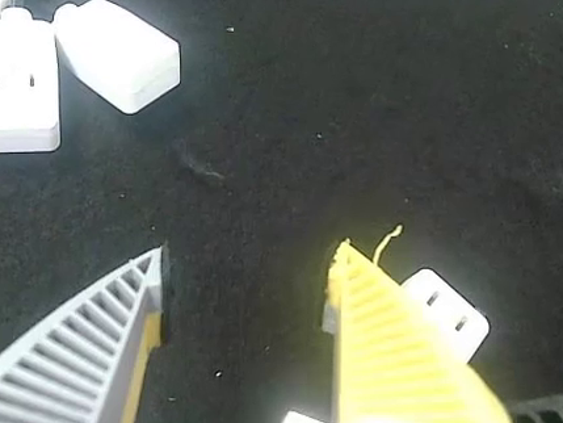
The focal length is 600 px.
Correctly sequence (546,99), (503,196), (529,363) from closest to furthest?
(529,363), (503,196), (546,99)

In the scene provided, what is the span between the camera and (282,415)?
0.665 feet

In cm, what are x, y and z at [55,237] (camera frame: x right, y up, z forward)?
(-8.1, -0.9, 21.0)

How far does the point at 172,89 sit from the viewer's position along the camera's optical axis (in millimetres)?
252

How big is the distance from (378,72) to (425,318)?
0.662 feet

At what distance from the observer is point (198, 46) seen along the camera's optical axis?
10.49 inches

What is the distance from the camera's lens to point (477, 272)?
246 mm

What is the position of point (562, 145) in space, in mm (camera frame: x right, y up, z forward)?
(130, 31, 291)

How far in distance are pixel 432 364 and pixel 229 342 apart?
0.125 m

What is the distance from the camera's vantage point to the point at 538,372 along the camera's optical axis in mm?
233

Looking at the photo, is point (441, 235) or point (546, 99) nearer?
point (441, 235)

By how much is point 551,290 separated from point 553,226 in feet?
0.101

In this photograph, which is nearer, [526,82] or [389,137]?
[389,137]

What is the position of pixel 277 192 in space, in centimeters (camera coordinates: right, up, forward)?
(-0.2, 0.8, 24.1)

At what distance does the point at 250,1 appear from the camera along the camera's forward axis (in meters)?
0.288

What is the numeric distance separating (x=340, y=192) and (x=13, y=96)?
0.132 meters

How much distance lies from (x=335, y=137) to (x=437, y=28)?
9.7cm

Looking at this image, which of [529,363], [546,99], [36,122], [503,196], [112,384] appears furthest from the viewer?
[546,99]

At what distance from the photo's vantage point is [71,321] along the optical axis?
0.102 metres

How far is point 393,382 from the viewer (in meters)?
0.089

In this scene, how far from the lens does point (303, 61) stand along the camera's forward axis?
0.911 ft

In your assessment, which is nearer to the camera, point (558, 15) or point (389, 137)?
point (389, 137)

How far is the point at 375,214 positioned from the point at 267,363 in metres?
0.077
